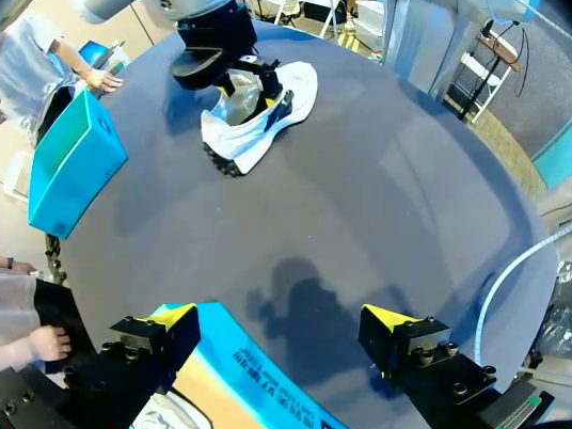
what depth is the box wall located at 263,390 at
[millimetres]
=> 188
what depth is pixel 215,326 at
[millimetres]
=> 242
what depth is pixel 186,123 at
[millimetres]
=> 450
